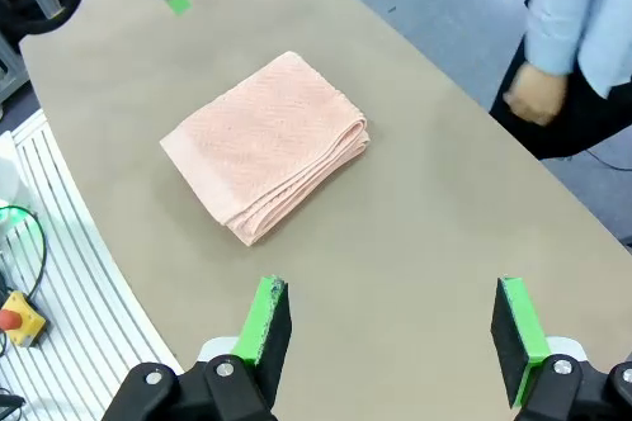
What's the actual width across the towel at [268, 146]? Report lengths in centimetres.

24.9

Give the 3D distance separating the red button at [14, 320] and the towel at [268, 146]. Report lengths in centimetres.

56.2

